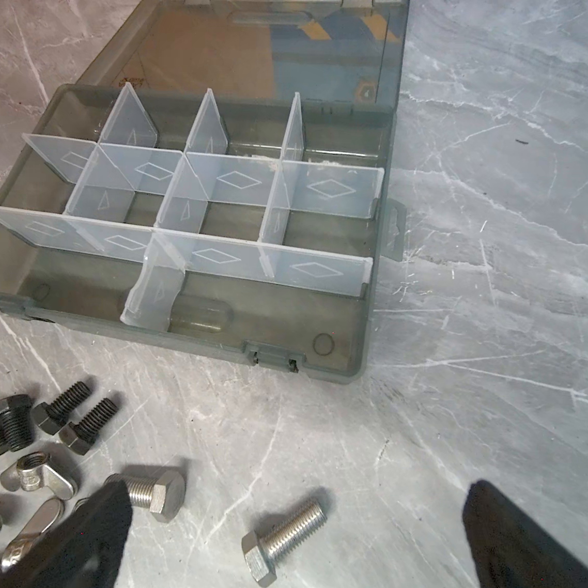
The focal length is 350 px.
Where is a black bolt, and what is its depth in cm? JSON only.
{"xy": [50, 414], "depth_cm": 24.2}
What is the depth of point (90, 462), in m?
0.24
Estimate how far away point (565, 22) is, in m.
0.34
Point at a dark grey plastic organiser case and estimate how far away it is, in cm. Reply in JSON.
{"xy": [195, 220], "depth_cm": 28.7}
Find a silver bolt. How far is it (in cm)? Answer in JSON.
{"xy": [264, 550], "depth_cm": 19.7}
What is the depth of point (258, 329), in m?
0.26
